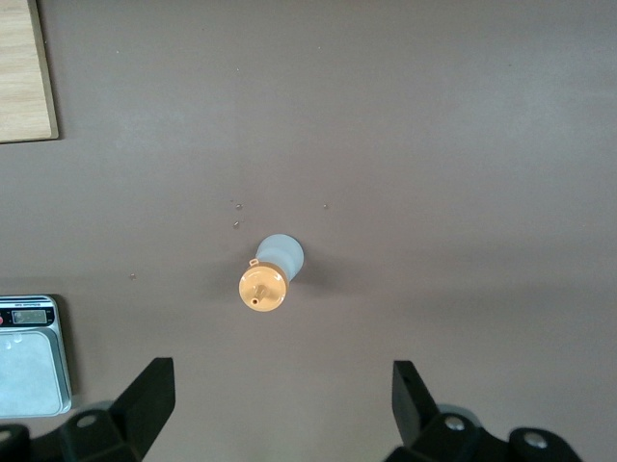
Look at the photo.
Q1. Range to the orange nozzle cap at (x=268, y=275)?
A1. 41.1 cm

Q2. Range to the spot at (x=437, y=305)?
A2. 56.9 cm

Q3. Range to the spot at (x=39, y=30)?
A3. 53.0 cm

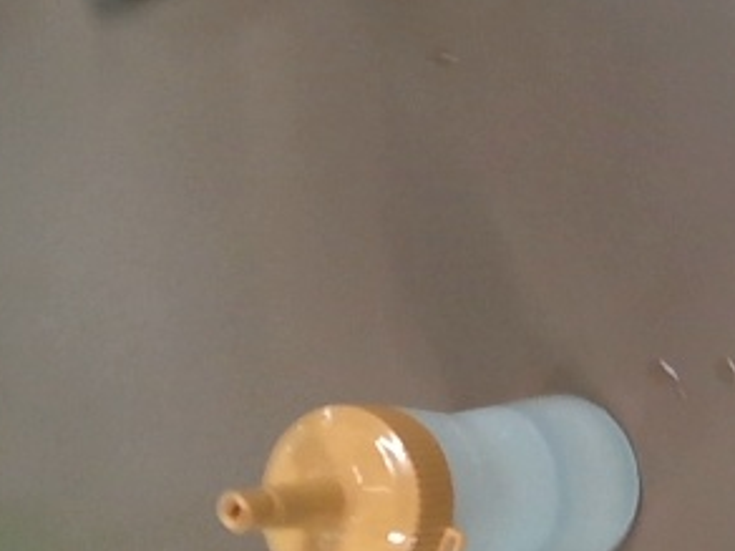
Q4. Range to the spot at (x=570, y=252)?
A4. 41.5 cm

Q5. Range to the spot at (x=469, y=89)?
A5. 46.0 cm

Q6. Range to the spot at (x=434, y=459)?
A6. 27.1 cm

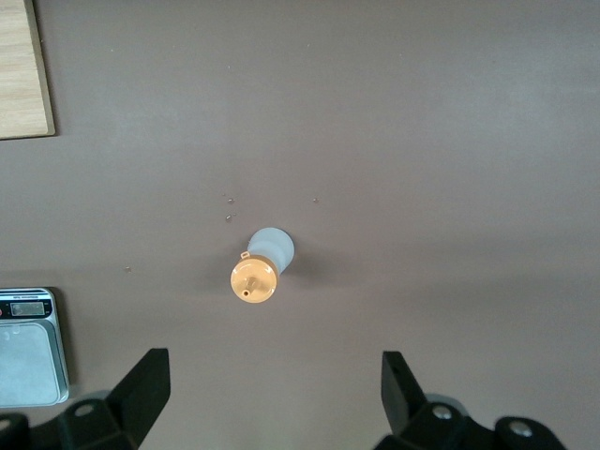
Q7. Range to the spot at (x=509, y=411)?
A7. 59.4 cm

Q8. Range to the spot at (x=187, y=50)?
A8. 52.5 cm

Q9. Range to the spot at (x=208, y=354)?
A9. 60.6 cm

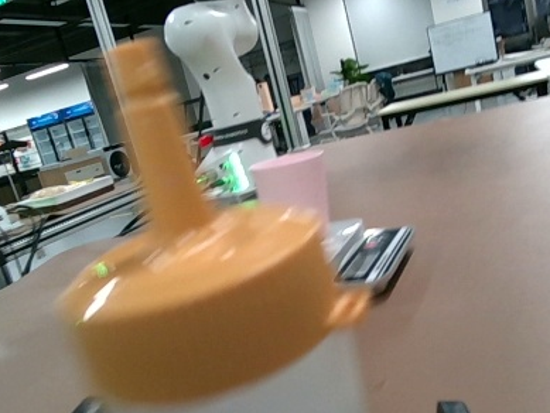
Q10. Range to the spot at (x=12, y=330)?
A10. 65.3 cm

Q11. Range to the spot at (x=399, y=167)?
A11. 102.2 cm

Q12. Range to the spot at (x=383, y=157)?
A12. 117.9 cm

